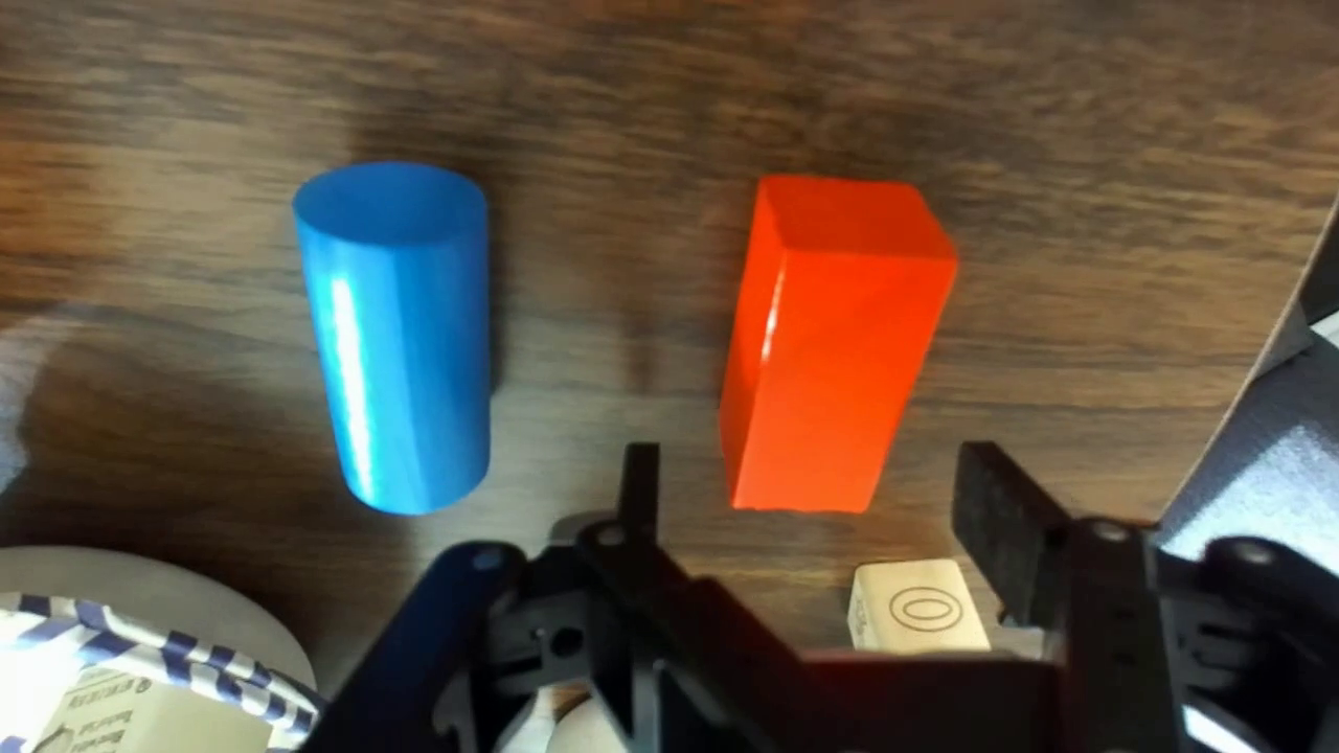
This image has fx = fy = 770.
For the blue cylinder, is its width over 4 cm?
A. No B. Yes
-> A
